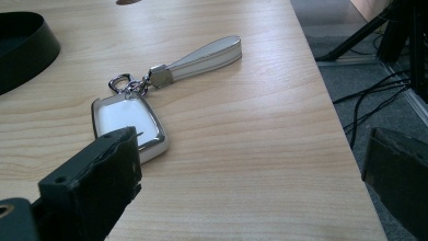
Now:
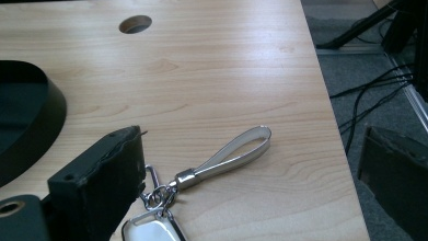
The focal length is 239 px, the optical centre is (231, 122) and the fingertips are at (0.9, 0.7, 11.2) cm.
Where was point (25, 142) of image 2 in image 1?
[15, 58]
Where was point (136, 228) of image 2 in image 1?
[105, 107]
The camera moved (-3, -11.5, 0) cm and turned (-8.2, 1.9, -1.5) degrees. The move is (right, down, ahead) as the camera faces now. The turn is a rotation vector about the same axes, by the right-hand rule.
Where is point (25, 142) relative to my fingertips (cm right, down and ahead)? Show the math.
Same point in image 1: (15, 58)
Lens distortion: small
Without the rotation = (15, 58) rotated by (8.2, -1.9, 1.5) degrees = (-10, 10)
Disparity in y = 10 - 142 = -132 px
Pixels from centre = 10 - 122 = -112 px
Depth = (focal length * move down - pixels from centre * move ahead) / disparity = (239 * (-11.5) - (-112) * 0) / (-132) = (-2748.5 - 0) / (-132) = -2748.5 / (-132) = 20.8 cm
Right of the camera ≈ -18.1 cm
Down from the camera ≈ 1.8 cm
Offset = (right, down, depth) - fingertips = (-18.1, 1.8, 20.8) - (0.9, 0.7, 11.2) = (-19.0, 1.1, 9.6) cm
Is that point where the fingertips would close? no
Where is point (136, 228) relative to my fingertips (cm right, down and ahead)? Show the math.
Same point in image 1: (105, 107)
Lens distortion: small
Without the rotation = (105, 107) rotated by (8.2, -1.9, 1.5) degrees = (93, 68)
Disparity in y = 68 - 228 = -160 px
Pixels from centre = 68 - 122 = -54 px
Depth = (focal length * move down - pixels from centre * move ahead) / disparity = (239 * (-11.5) - (-54) * 0) / (-160) = (-2748.5 - 0) / (-160) = -2748.5 / (-160) = 17.2 cm
Right of the camera = (x - centre x) * depth / focal length = (136 - 231) * 17.2 / 239 = -6.8 cm
Down from the camera = (y - centre y) * depth / focal length = (228 - 122) * 17.2 / 239 = 7.6 cm
Offset = (right, down, depth) - fingertips = (-6.8, 7.6, 17.2) - (0.9, 0.7, 11.2) = (-7.7, 6.9, 6.0) cm
Is that point where the fingertips would close? no
